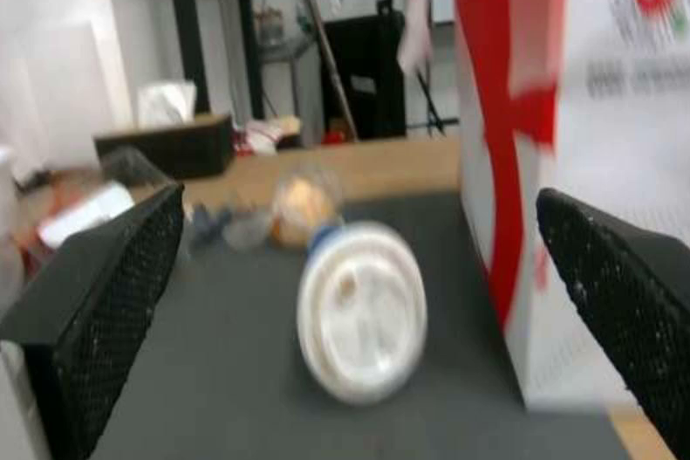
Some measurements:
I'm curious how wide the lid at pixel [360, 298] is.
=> Approx. 8.8 centimeters.
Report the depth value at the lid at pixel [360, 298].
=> Approx. 28.5 centimeters.
